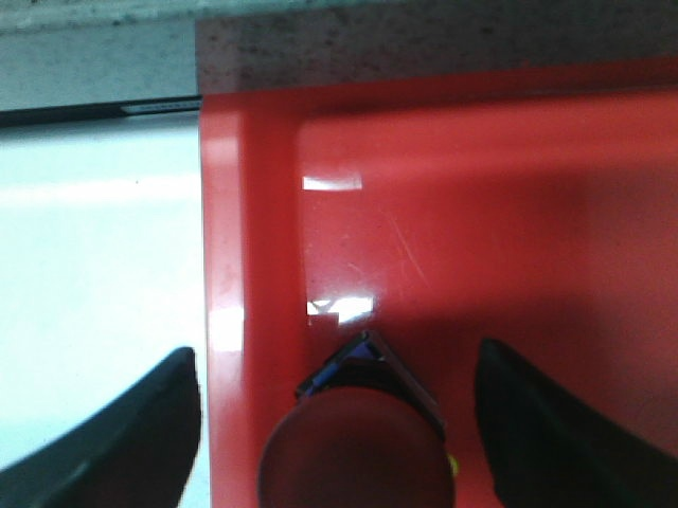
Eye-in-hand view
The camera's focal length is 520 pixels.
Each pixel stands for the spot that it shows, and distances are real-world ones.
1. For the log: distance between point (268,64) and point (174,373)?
7.5 cm or so.
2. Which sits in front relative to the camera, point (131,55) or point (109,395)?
It looks like point (131,55) is nearer.
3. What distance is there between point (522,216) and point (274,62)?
Best guess: 10.3 cm.
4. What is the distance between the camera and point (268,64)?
I'd estimate 12.7 cm.
